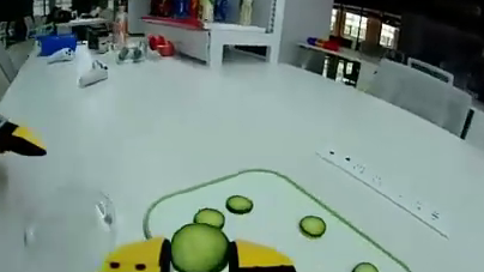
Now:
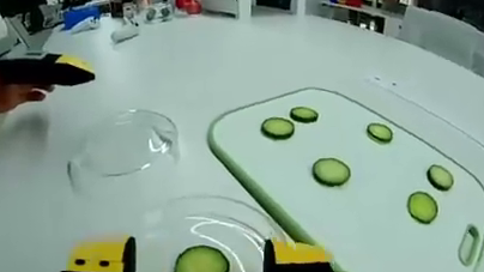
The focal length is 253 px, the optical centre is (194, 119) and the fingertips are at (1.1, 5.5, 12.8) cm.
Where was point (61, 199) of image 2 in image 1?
[18, 264]
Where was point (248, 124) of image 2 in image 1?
[182, 213]
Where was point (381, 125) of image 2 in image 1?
[316, 217]
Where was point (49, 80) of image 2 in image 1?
[6, 147]
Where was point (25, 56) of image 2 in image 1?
out of view
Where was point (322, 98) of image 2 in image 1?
[263, 184]
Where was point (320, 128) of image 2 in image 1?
[251, 221]
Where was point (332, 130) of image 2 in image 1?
[264, 223]
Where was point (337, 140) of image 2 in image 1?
[266, 236]
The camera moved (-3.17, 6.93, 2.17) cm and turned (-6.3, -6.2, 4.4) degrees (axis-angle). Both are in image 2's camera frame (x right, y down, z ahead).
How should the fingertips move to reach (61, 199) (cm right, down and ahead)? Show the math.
Match in image 1: (18, 264)
Lens distortion: too large to triangulate
Depth: about 18.5 cm
Right of the camera: about -11.2 cm
Down from the camera: about 6.8 cm
Offset = (right, down, depth) - fingertips = (-11.2, 6.8, 18.5) - (1.1, 5.5, 12.8) = (-12.3, 1.3, 5.7) cm
Is that point where the fingertips would close? no
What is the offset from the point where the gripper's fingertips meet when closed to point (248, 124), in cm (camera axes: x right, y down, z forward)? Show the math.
Match in image 1: (182, 213)
Lens distortion: too large to triangulate
Depth: about 25.8 cm
Right of the camera = (x - centre x) * depth / focal length = (248 - 194) * 25.8 / 253 = 5.5 cm
Down from the camera = (y - centre y) * depth / focal length = (124 - 119) * 25.8 / 253 = 0.5 cm
Offset = (right, down, depth) - fingertips = (5.5, 0.5, 25.8) - (1.1, 5.5, 12.8) = (4.4, -5.0, 13.0) cm
Is that point where the fingertips would close? no
